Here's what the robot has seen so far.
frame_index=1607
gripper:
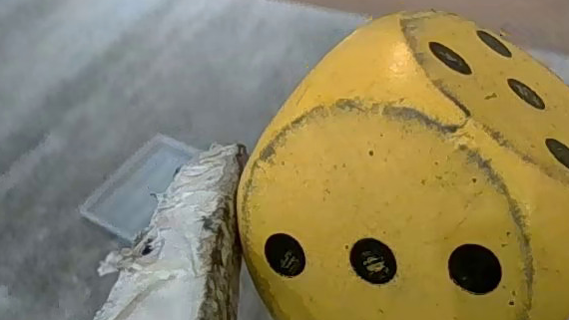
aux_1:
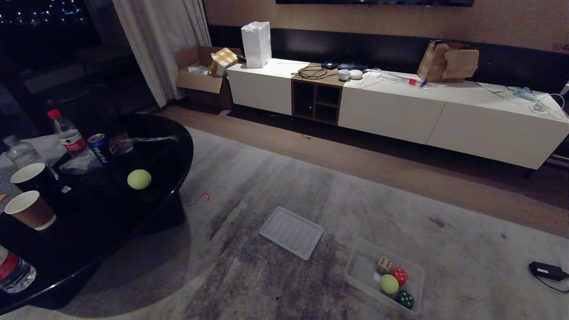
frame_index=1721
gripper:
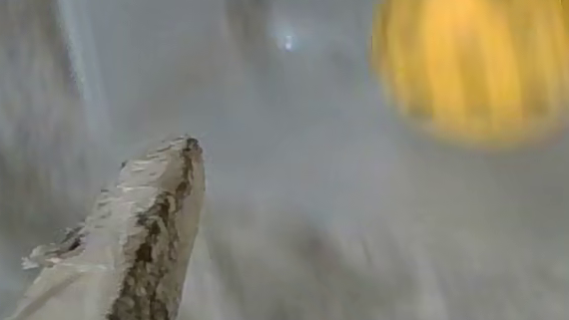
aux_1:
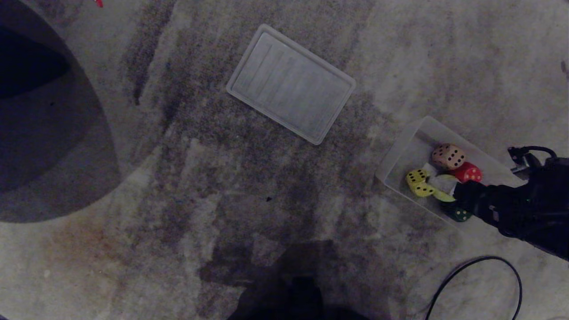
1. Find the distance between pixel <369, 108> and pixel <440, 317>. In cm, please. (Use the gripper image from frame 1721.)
12
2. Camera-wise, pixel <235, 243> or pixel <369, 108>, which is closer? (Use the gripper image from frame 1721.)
pixel <369, 108>
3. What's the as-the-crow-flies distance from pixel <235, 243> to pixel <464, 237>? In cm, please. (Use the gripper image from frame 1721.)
11
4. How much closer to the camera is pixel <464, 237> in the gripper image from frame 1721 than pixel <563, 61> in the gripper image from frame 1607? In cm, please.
77
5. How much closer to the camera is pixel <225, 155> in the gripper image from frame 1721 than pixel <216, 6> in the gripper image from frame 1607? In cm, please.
107
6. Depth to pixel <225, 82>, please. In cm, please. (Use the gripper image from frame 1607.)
118
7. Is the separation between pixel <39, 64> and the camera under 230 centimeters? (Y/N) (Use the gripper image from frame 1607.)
Y
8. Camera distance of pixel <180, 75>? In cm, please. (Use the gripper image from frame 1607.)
122
